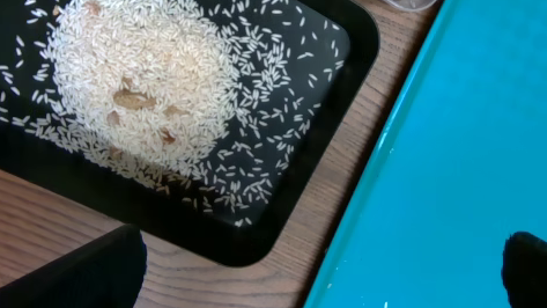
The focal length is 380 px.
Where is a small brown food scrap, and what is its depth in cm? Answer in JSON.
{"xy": [131, 100], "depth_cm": 25.2}
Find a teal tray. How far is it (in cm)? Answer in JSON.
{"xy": [537, 143], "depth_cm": 30.1}
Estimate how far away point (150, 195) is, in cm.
26.2
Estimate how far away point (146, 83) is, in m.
0.252
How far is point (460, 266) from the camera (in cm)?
30.6
